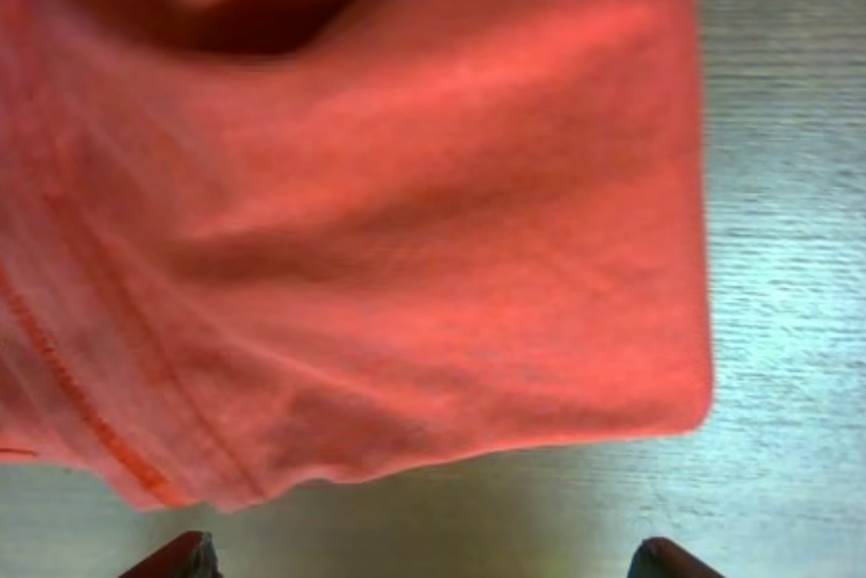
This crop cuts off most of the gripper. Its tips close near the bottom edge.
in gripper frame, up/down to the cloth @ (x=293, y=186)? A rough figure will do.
3 cm up.
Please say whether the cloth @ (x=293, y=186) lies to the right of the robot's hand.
No.
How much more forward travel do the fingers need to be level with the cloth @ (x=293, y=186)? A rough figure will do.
9 cm.
